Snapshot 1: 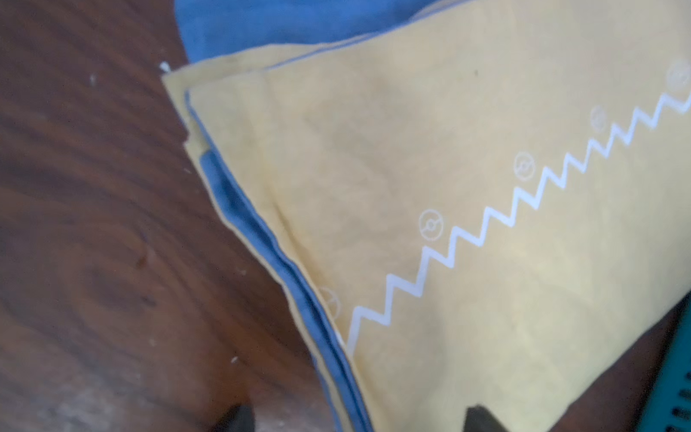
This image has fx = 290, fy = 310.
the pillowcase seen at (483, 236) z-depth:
11.4 cm
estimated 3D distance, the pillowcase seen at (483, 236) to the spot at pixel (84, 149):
13.4 cm
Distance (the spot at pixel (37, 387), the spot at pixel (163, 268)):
4.2 cm
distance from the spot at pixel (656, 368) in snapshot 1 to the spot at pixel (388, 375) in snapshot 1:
20.5 cm
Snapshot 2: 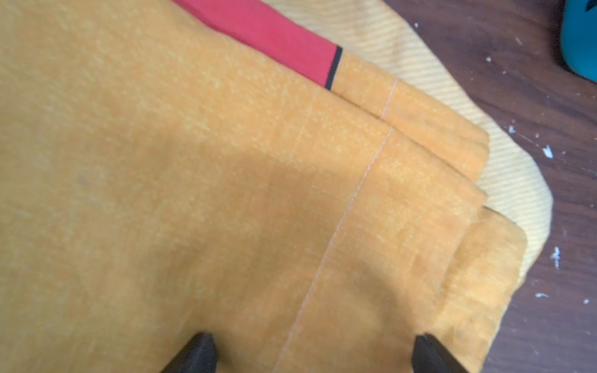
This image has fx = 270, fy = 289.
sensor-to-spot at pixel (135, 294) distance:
8.8 cm
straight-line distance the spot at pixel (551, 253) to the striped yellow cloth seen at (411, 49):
12.1 cm
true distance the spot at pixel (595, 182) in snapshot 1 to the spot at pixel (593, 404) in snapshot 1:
11.9 cm
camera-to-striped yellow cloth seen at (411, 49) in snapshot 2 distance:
9.9 cm
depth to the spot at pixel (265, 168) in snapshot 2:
9.0 cm
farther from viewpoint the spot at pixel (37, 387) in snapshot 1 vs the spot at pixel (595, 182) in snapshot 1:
The spot at pixel (595, 182) in snapshot 1
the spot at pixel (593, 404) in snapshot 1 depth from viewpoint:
15.2 cm
